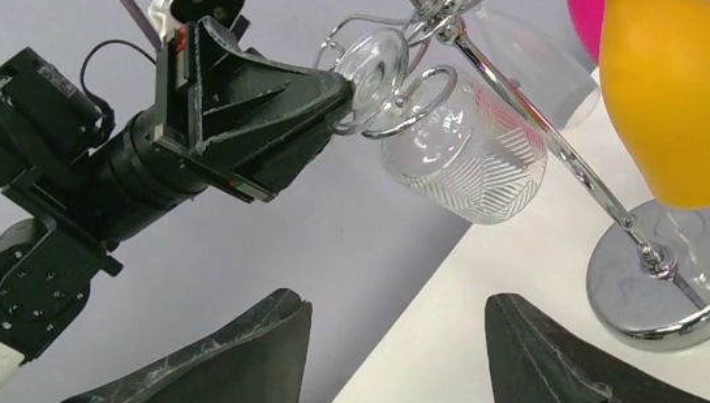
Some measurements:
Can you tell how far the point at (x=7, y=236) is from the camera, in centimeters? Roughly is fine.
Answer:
36 centimeters
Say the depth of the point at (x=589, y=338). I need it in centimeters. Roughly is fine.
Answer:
50 centimeters
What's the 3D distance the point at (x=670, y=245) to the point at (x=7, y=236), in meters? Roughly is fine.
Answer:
0.50 meters
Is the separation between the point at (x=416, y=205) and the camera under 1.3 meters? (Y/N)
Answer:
Y
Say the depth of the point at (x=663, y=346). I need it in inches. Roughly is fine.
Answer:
17 inches
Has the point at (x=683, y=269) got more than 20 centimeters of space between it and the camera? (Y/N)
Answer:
Y
